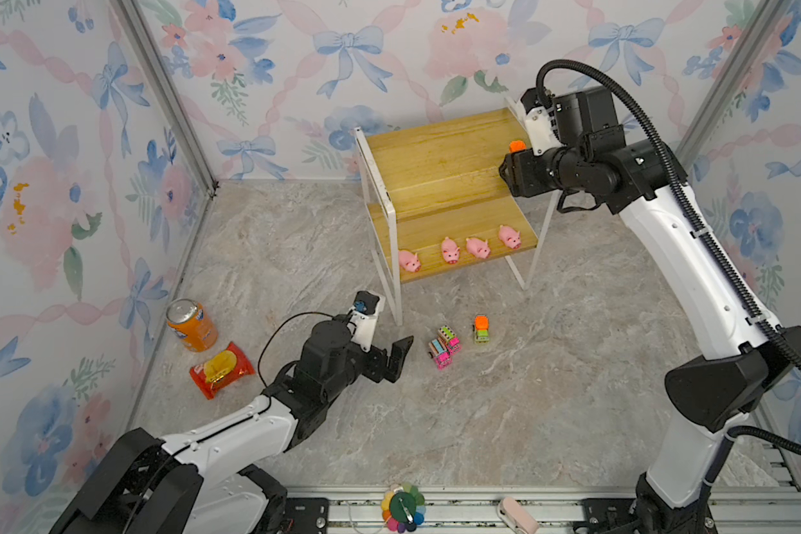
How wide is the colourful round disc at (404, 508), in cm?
7.4
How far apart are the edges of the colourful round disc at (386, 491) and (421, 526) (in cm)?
7.4
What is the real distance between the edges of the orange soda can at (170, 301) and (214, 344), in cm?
11.6
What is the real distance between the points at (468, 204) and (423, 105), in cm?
42.6
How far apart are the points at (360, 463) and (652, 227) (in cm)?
60.8
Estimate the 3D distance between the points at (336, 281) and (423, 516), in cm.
48.2
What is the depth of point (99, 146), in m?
0.838
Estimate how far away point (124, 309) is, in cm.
90.8
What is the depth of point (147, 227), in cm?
99.8
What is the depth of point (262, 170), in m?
1.237
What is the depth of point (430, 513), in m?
0.769
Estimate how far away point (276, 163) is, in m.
1.214
